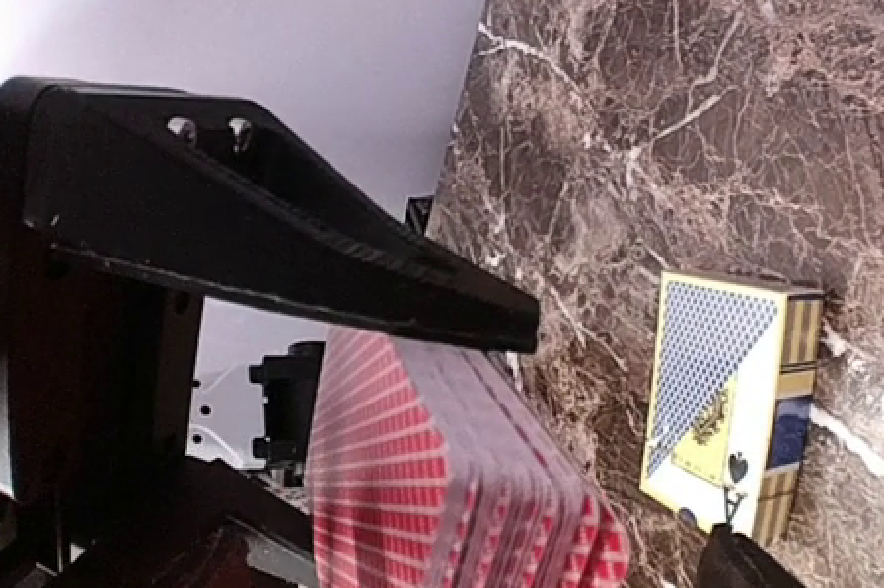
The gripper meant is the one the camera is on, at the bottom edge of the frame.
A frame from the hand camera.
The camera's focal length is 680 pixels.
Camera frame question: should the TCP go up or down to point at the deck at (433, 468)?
Up
